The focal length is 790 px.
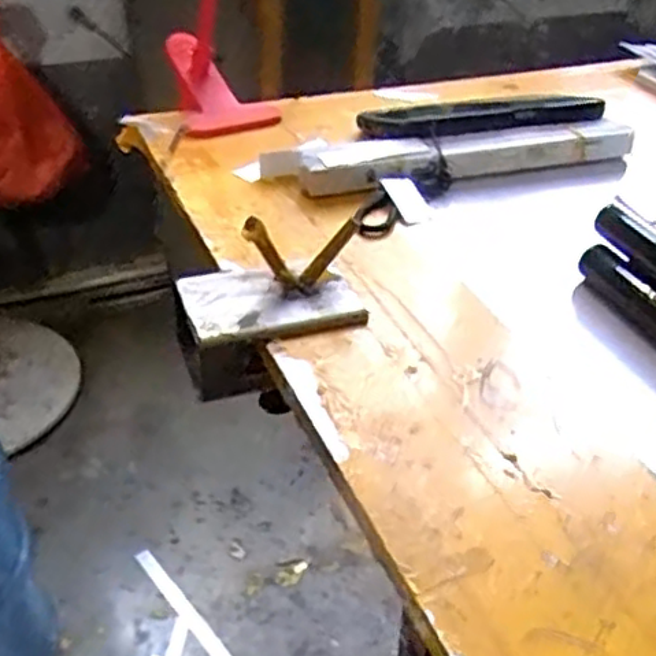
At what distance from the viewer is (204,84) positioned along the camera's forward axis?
0.591 m

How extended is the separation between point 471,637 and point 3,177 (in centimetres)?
127.9

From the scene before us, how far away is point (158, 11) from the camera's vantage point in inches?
55.81

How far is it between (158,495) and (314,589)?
0.290 metres

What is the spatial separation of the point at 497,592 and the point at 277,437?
104.9cm

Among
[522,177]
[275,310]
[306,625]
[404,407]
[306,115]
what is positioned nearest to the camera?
[404,407]

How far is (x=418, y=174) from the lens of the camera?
48.1cm

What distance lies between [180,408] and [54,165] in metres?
0.459

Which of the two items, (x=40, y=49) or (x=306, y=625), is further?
(x=40, y=49)

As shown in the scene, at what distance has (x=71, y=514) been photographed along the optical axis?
118.6cm

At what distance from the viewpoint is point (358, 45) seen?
150.2 centimetres

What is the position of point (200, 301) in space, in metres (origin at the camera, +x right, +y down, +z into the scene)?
(-0.060, -0.012, 0.378)

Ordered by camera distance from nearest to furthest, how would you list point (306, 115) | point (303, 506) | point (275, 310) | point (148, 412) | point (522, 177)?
point (275, 310) → point (522, 177) → point (306, 115) → point (303, 506) → point (148, 412)

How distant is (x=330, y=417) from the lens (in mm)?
323

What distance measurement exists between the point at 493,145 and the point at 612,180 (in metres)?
0.088

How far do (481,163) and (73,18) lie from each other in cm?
111.6

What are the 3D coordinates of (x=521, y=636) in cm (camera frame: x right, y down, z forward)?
(6.0, 9.6, 24.3)

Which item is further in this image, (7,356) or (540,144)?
(7,356)

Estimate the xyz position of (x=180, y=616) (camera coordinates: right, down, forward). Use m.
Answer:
(-0.192, 0.379, 1.049)

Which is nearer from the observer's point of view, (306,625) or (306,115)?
(306,115)

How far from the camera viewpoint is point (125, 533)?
3.802 feet

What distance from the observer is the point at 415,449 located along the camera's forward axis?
310 millimetres

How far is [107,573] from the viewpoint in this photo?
43.58 inches
